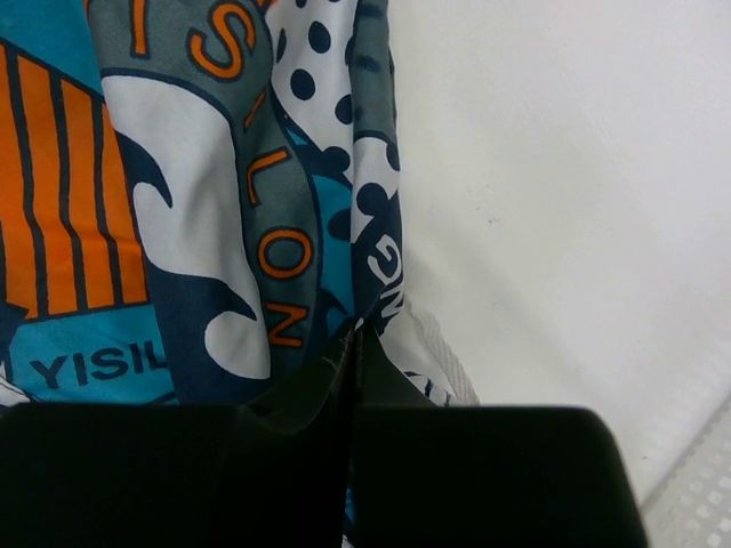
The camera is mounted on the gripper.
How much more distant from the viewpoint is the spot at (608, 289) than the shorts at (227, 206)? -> roughly 9.9 centimeters
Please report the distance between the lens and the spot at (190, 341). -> roughly 14.7 centimeters
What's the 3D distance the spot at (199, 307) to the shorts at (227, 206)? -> roughly 3.6 centimeters
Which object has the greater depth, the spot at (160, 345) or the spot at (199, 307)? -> the spot at (160, 345)
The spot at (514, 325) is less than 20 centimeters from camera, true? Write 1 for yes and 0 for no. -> 0
